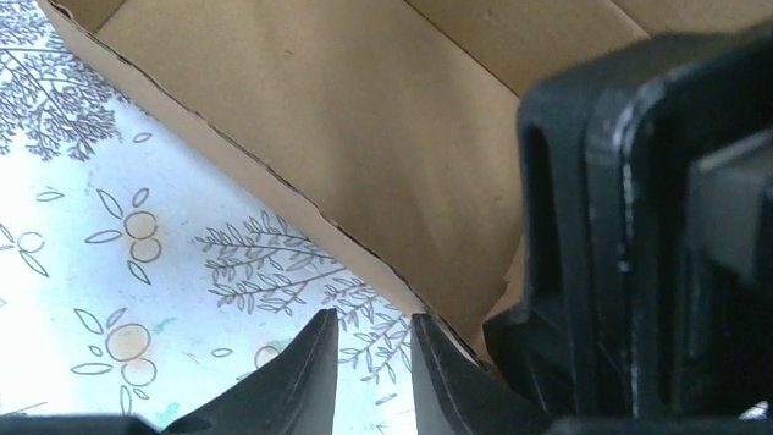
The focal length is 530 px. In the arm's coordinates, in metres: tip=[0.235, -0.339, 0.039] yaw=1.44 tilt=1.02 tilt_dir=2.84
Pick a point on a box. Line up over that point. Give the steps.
Box: at (337, 72)
Where the gripper would land: (377, 327)
Offset right in the image ≈ -0.008 m
Offset up in the image ≈ 0.090 m
Image right, in the arm's axes = (cos(yaw), sin(yaw)) = (cos(1.44), sin(1.44)) = (0.130, 0.991)
Image up, in the arm's axes = (-sin(yaw), cos(yaw)) = (-0.991, 0.130)
Move = offset right × image right + offset up × image up = -0.008 × (0.130, 0.991) + 0.090 × (-0.991, 0.130) = (-0.090, 0.004) m
Goal = tip + move = (0.235, -0.339) + (-0.090, 0.004) = (0.145, -0.335) m
Distance to move = √((-0.090)² + 0.004²) = 0.090 m
Lined up already (within 0.02 m)? 0.090 ≥ 0.02, so no
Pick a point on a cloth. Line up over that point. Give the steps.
Cloth: at (89, 282)
Where the gripper would land: (377, 327)
Offset right in the image ≈ -0.083 m
Offset up in the image ≈ 0.013 m
Image right, in the arm's axes = (cos(yaw), sin(yaw)) = (cos(1.44), sin(1.44)) = (0.130, 0.991)
Image up, in the arm's axes = (-sin(yaw), cos(yaw)) = (-0.991, 0.130)
Move = offset right × image right + offset up × image up = -0.083 × (0.130, 0.991) + 0.013 × (-0.991, 0.130) = (-0.024, -0.081) m
Goal = tip + move = (0.235, -0.339) + (-0.024, -0.081) = (0.211, -0.420) m
Distance to move = √((-0.024)² + (-0.081)²) = 0.084 m
Lined up already (within 0.02 m)? 0.084 ≥ 0.02, so no
